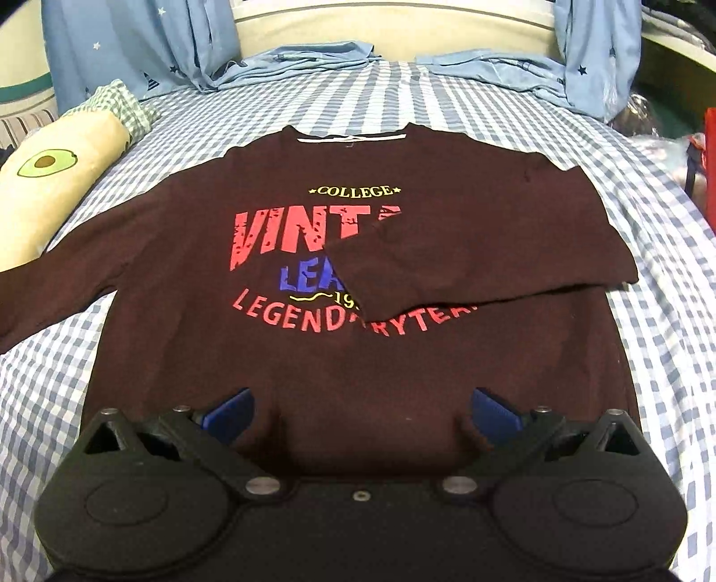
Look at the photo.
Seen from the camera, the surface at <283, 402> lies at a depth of twenty-one centimetres.
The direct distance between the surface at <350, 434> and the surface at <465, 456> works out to seven centimetres.
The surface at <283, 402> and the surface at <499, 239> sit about twenty-five centimetres from each other.
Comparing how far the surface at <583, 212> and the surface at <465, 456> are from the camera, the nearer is the surface at <465, 456>.
